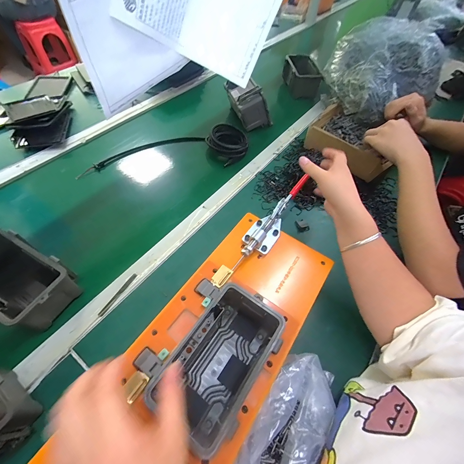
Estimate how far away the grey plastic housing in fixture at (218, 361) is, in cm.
33.0
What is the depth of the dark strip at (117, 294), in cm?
43.9
